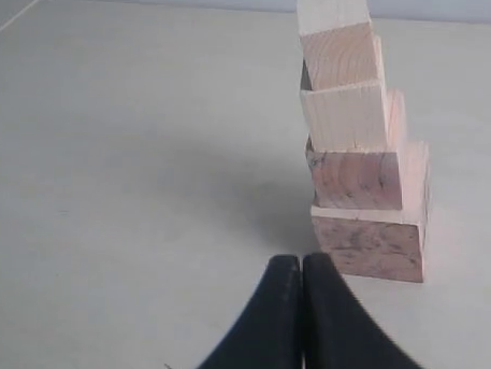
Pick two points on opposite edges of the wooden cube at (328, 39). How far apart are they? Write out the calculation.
True size ≈ 3.7 cm
Endpoints: (302, 46), (371, 30)
Size in pixels = sqrt((371 - 302)^2 + (46 - 30)^2) = 71 px
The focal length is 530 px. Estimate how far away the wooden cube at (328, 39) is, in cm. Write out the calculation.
Distance = focal length * true size / size in pixels = 530 * 3.7 / 71 = 27.6 cm
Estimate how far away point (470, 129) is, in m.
0.51
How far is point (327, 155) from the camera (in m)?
0.34
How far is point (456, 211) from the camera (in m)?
0.45
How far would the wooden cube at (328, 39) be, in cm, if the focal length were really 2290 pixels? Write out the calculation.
Distance = focal length * true size / size in pixels = 2290 * 3.7 / 71 = 119.3 cm
